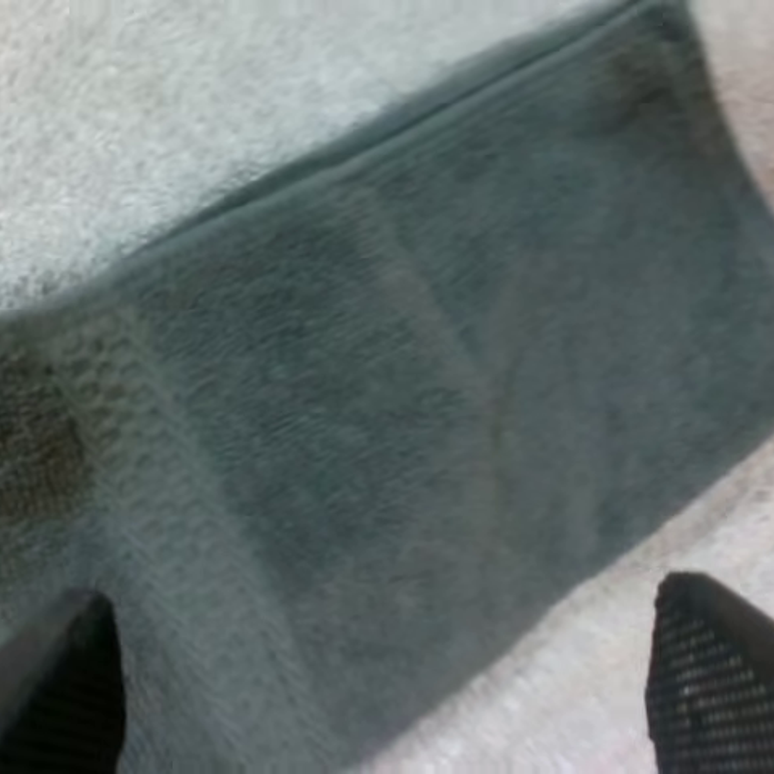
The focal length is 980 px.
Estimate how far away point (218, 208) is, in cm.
22.9
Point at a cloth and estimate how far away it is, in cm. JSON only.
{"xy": [347, 426], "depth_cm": 24.7}
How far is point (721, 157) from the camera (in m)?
0.329
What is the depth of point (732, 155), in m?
0.333
